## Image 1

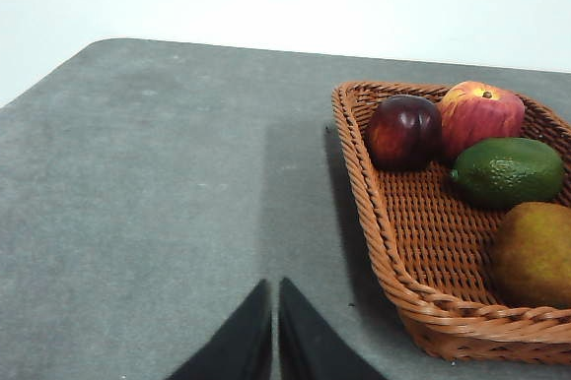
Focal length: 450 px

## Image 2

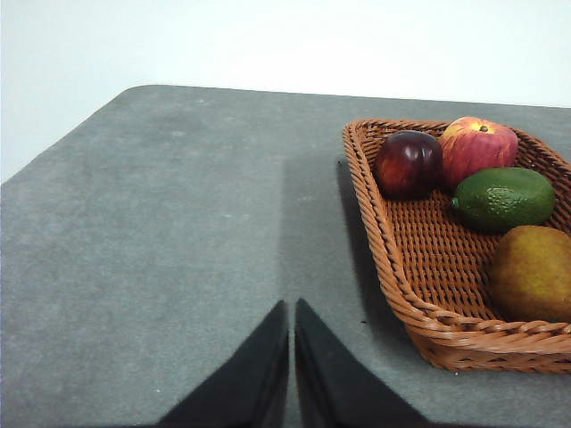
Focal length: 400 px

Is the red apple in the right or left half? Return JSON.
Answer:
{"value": "right"}
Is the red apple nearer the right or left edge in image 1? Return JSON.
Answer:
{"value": "right"}
